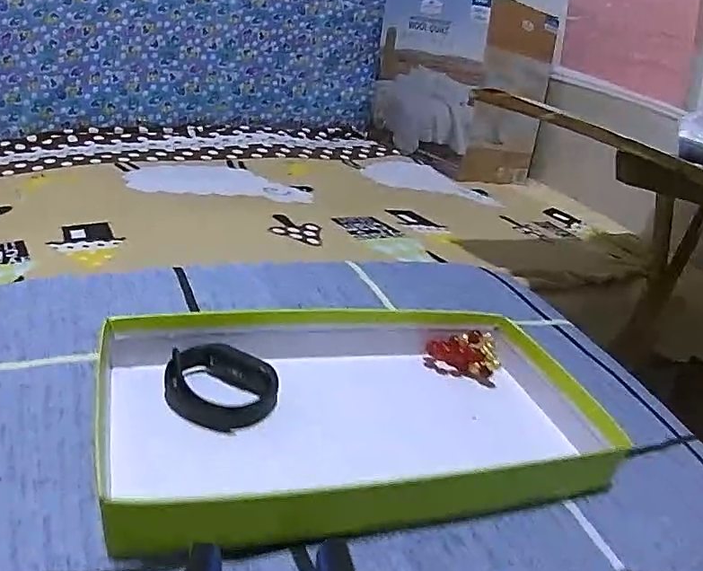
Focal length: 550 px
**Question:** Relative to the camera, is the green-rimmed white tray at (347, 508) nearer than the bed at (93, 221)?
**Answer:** yes

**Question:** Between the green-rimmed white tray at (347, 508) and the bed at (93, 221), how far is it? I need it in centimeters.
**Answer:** 67.1

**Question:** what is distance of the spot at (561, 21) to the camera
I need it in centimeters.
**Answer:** 145.4

